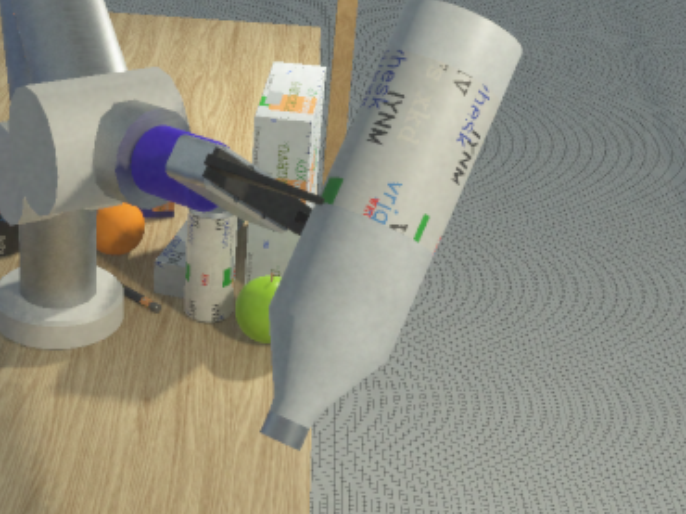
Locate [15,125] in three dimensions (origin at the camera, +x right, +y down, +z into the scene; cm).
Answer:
(-26.6, -10.7, 117.2)

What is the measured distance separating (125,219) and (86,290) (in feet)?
0.53

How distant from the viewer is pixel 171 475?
1.34m

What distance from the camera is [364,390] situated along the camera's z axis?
9.801 feet

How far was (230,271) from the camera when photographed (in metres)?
1.56

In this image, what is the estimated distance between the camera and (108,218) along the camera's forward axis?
1664 millimetres

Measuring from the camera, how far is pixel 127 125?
1109 millimetres

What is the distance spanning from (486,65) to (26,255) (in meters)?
0.69

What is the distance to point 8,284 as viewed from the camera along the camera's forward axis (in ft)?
5.09

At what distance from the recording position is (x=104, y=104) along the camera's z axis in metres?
1.13

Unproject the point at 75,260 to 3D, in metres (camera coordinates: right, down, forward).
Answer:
(-0.276, 0.004, 1.498)

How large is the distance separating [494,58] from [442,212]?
0.11 metres

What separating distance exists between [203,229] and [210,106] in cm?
62.4

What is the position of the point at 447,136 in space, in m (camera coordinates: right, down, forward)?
(0.069, -0.080, 0.965)

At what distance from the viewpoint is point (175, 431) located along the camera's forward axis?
140.5 cm

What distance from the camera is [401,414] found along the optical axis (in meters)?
2.92
